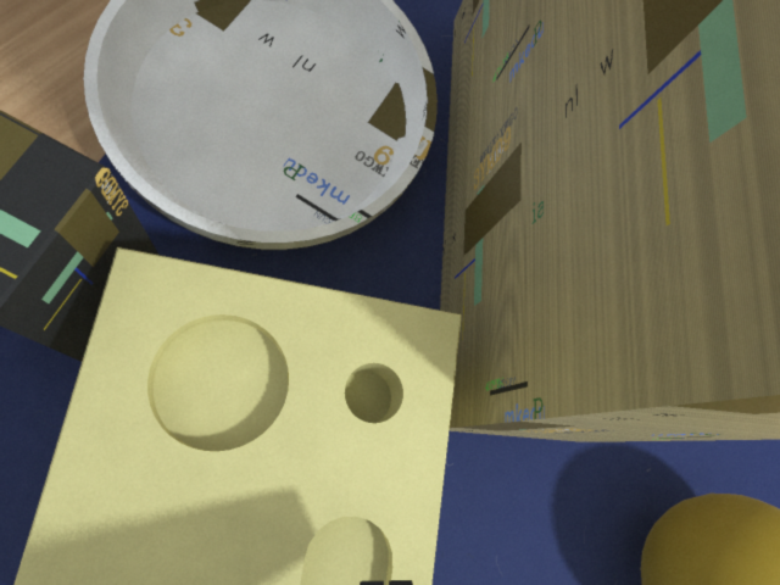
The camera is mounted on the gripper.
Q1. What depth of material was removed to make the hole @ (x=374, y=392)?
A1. 15 millimeters

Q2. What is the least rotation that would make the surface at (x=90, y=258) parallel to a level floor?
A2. 90°

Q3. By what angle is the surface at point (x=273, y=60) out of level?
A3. 0°

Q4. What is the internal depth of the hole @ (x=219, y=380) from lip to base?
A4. 7 millimeters

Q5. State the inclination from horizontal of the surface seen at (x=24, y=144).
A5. 0°

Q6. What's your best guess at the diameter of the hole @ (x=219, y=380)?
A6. 32 millimeters

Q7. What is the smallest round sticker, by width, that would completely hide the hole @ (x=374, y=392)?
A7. 15 millimeters

